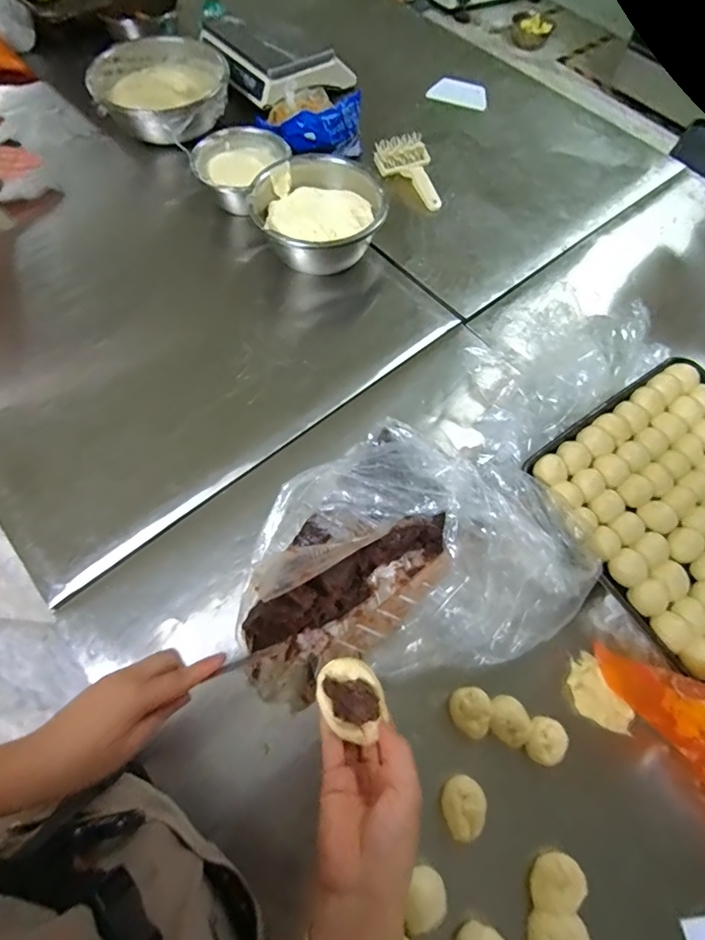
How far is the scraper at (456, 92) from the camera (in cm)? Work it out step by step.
Edge pixels: (426, 92), (487, 106)
True size: about 16.3 cm
Size in pixels = sqrt((487 - 426)^2 + (106 - 92)^2) = 63 px
Focal length: about 470 px
Depth = focal length * true size / size in pixels = 470 * 16.3 / 63 = 121.6 cm
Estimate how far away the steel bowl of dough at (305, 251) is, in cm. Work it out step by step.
Edge pixels: (248, 211), (388, 211)
True size: about 26.8 cm
Size in pixels = 388 - 248 = 140 px
Depth = focal length * true size / size in pixels = 470 * 26.8 / 140 = 90.0 cm
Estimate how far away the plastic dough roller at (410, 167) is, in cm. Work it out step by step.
Edge pixels: (412, 132), (432, 211)
True size: about 18.1 cm
Size in pixels = sqrt((432 - 412)^2 + (211 - 132)^2) = 81 px
Depth = focal length * true size / size in pixels = 470 * 18.1 / 81 = 105.0 cm
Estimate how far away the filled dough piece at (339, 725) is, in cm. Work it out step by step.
Edge pixels: (352, 657), (352, 744)
True size: about 7.5 cm
Size in pixels = 744 - 657 = 87 px
Depth = focal length * true size / size in pixels = 470 * 7.5 / 87 = 40.5 cm
